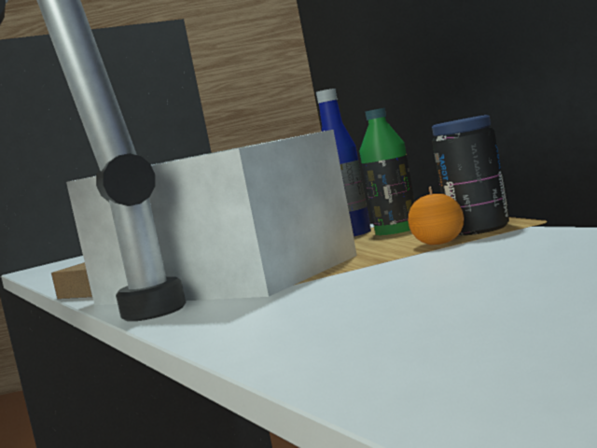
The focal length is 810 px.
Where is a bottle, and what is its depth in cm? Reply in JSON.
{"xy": [386, 175], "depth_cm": 119.0}
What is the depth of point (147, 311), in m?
0.914
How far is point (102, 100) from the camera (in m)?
0.902
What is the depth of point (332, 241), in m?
1.029
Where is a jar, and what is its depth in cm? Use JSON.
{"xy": [471, 173], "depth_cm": 103.8}
